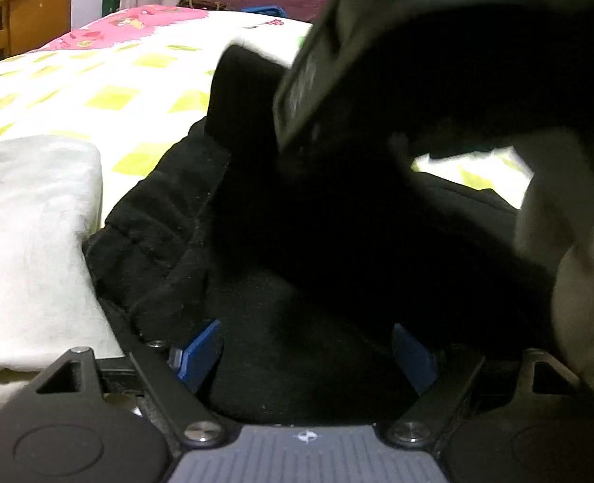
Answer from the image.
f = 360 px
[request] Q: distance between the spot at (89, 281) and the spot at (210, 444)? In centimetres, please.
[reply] 12.3cm.
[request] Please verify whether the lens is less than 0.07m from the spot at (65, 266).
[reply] No.
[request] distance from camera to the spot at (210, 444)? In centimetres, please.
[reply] 5.7cm.
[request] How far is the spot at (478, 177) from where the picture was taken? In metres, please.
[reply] 0.384m.
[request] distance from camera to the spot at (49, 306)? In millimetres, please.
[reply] 129mm.
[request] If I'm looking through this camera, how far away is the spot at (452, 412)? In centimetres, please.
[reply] 6.4cm.
